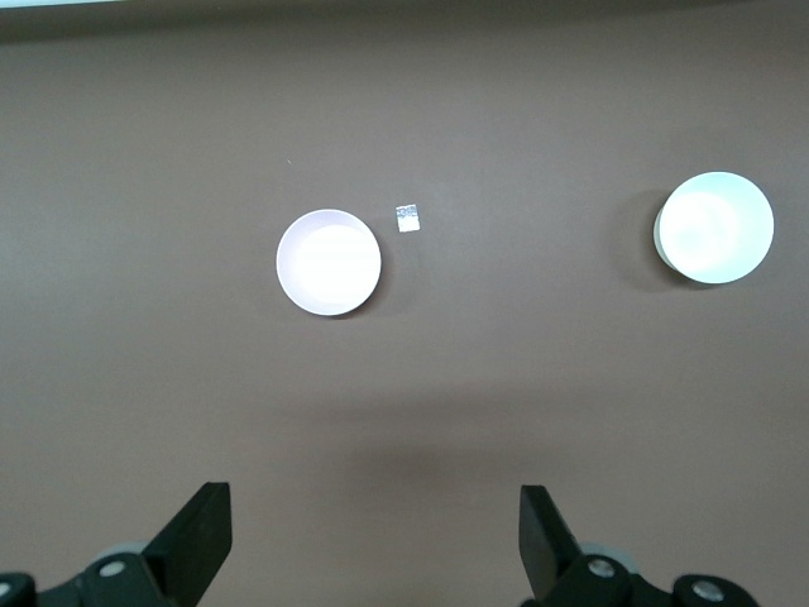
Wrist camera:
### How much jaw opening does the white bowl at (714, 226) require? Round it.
It's about 12 cm across.

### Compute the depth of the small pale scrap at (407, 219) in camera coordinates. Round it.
It's roughly 59 cm from the lens.

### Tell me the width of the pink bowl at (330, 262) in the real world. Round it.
That'd be about 12 cm.

